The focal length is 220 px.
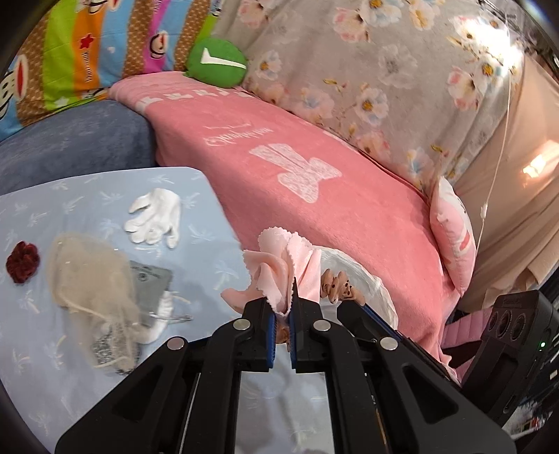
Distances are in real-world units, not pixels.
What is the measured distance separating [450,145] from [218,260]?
98.8cm

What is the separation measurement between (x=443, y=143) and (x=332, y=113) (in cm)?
54.0

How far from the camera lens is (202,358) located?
6.5cm

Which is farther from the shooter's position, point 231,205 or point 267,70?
point 267,70

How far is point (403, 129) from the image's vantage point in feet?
2.524

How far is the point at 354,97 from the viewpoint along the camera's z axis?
802 millimetres

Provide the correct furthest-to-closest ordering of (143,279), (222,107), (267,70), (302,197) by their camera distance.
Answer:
1. (267,70)
2. (222,107)
3. (302,197)
4. (143,279)

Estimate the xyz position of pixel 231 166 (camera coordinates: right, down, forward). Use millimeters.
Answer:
(-121, -142, 468)

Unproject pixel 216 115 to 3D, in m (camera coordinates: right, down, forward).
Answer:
(-0.227, -0.377, 0.619)

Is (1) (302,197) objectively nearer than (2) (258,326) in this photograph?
No

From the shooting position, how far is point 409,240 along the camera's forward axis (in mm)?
553

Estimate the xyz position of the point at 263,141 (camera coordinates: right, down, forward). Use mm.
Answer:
(-61, -259, 602)

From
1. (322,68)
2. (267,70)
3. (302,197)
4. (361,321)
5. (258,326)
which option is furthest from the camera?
(267,70)

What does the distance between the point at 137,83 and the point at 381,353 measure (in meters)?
1.078

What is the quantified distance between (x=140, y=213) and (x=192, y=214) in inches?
3.92

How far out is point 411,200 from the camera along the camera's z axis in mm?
783

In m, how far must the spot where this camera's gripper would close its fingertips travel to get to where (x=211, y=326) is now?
0.179

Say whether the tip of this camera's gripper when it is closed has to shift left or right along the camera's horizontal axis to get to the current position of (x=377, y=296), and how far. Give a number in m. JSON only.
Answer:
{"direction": "right", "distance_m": 0.197}

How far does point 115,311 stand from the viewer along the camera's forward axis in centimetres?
15.8

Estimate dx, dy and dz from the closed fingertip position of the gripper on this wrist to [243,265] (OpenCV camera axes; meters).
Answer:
(-0.066, 0.025, 0.211)

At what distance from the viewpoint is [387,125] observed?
800 mm

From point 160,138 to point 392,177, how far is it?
0.966 m

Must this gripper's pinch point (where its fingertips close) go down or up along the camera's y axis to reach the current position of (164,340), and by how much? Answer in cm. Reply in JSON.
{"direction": "down", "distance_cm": 10.3}

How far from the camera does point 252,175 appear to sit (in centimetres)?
46.2

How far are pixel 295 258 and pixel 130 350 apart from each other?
0.218 m

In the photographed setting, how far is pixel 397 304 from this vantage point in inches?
16.51

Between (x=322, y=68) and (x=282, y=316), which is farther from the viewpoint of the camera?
(x=322, y=68)
